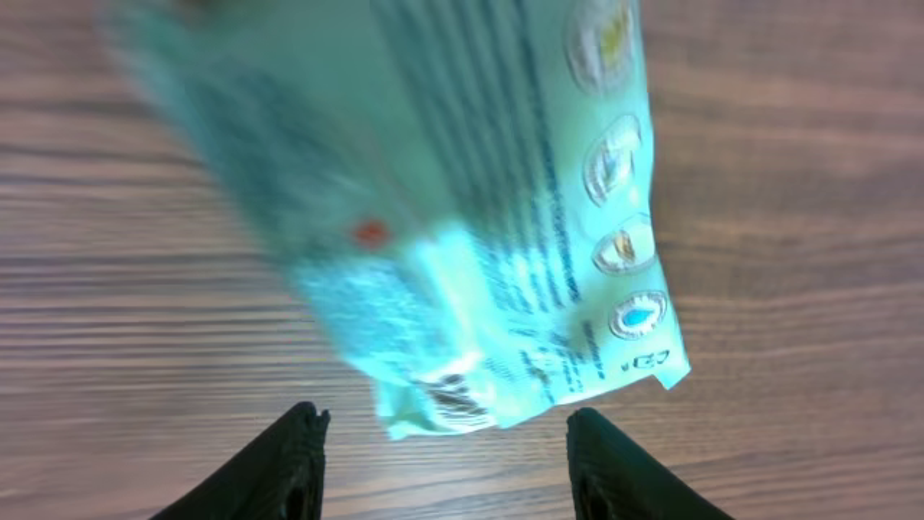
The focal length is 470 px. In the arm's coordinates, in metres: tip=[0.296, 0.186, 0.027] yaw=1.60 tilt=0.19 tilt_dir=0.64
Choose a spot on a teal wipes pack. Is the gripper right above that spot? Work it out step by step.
Teal wipes pack: pixel (419, 135)
Spot straight below the gripper: (444, 322)
Offset right in the picture ≈ -0.005 m
Offset up in the picture ≈ 0.050 m
Picture right, in the arm's axes = (cos(yaw), sin(yaw)) = (cos(1.60), sin(1.60)) = (-0.029, 1.000)
Picture up, in the arm's axes = (-sin(yaw), cos(yaw)) = (-1.000, -0.029)
Move = offset right × picture right + offset up × picture up = -0.005 × (-0.029, 1.000) + 0.050 × (-1.000, -0.029) = (-0.050, -0.006) m
Target = tip + move = (0.296, 0.186) + (-0.050, -0.006) = (0.246, 0.180) m
Length of the move = √((-0.050)² + (-0.006)²) = 0.050 m
Lined up (within 0.02 m)? 0.050 ≥ 0.02, so no
